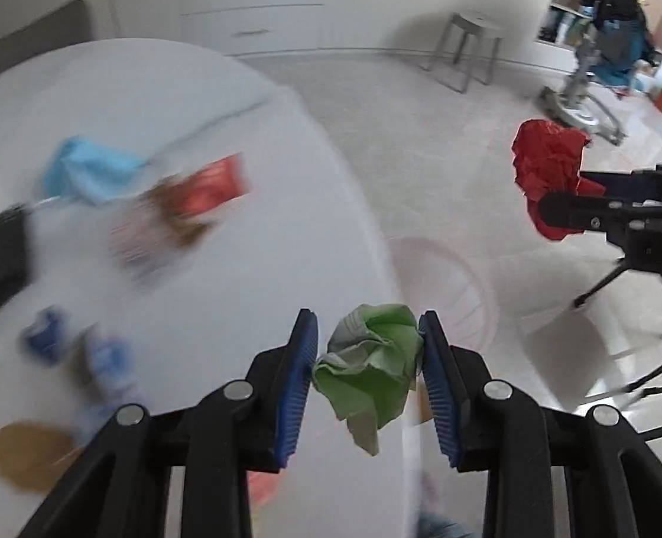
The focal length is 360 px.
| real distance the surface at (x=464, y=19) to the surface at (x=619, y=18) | 86.5 centimeters |
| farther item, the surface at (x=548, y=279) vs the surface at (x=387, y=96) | The surface at (x=387, y=96) |
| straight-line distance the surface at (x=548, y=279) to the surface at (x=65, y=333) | 143.2 centimeters |
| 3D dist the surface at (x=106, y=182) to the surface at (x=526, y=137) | 38.1 centimeters |
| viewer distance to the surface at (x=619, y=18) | 104.1 centimeters |
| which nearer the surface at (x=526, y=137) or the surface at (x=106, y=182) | The surface at (x=526, y=137) |
